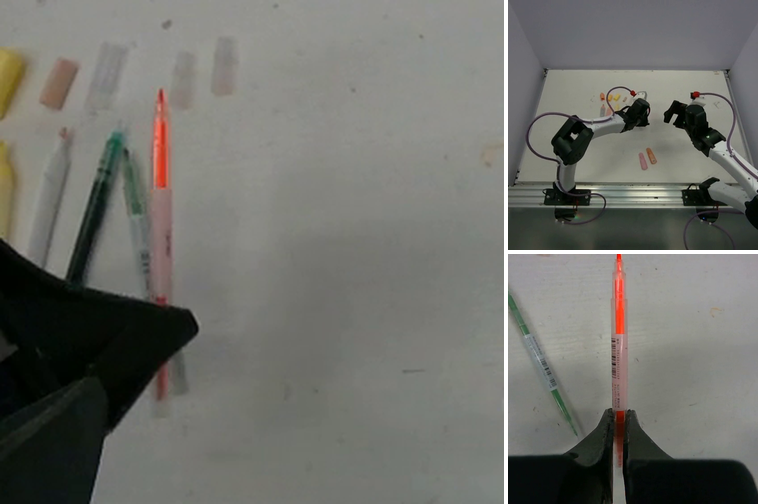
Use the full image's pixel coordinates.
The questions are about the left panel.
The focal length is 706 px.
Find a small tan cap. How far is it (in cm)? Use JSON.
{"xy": [59, 81], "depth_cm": 43.1}
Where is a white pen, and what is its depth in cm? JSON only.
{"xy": [50, 195], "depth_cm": 41.5}
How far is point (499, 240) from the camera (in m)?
0.317
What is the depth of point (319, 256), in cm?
34.9
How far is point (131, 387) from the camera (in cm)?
28.1
